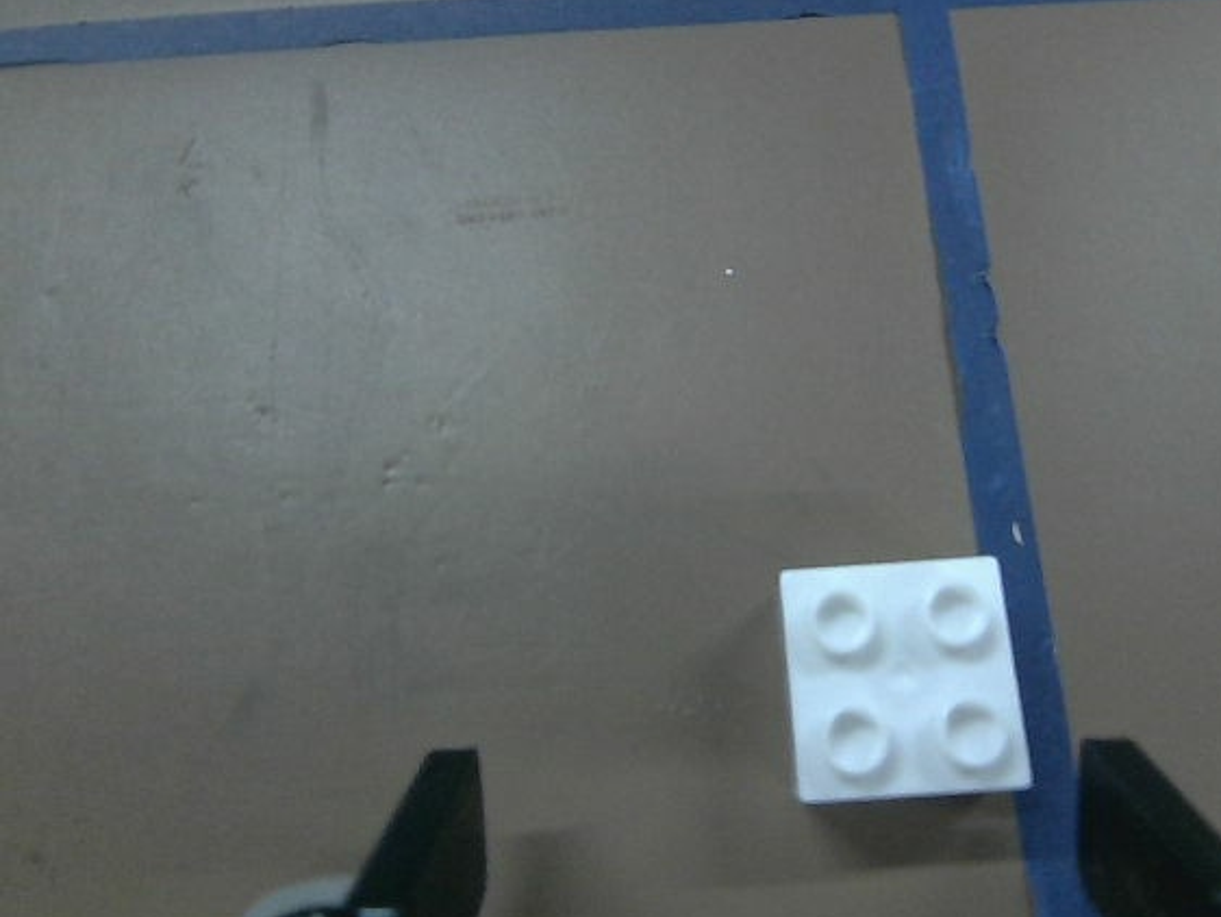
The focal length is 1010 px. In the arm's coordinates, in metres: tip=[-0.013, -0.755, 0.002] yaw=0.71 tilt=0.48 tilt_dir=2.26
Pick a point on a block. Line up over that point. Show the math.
Block: at (900, 657)
Spot straight below the gripper: (774, 772)
Gap right in the image ≈ 0.017 m
Gap up in the image ≈ 0.014 m
Image right, in the arm's axes = (cos(yaw), sin(yaw)) = (cos(0.71), sin(0.71)) = (0.758, 0.652)
Image up, in the arm's axes = (-sin(yaw), cos(yaw)) = (-0.652, 0.758)
Move = gap right * image right + gap up * image up = 0.017 * (0.758, 0.652) + 0.014 * (-0.652, 0.758) = (0.004, 0.022) m
Target = tip + move = (-0.013, -0.755) + (0.004, 0.022) = (-0.009, -0.733) m
Distance to move = sqrt(0.004^2 + 0.022^2) = 0.022 m
Lined up before the move (within 0.02 m)? 0.022 >= 0.02, so no
